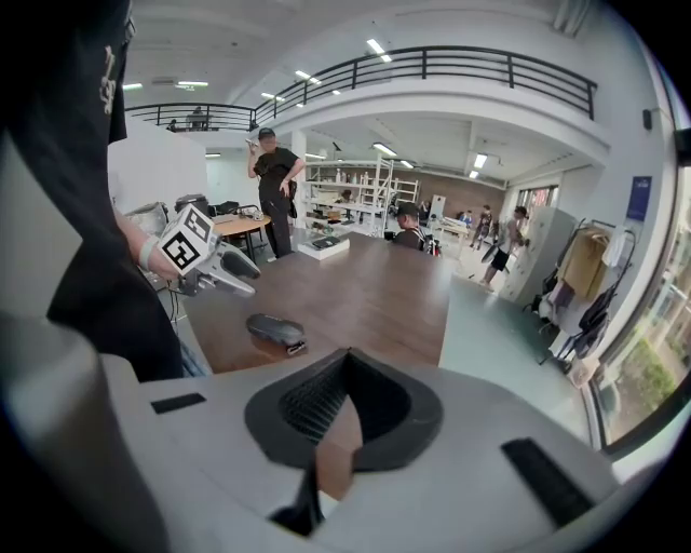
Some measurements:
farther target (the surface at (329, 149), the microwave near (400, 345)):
not in this picture
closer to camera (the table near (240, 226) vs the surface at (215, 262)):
the surface at (215, 262)
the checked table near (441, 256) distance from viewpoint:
not in this picture
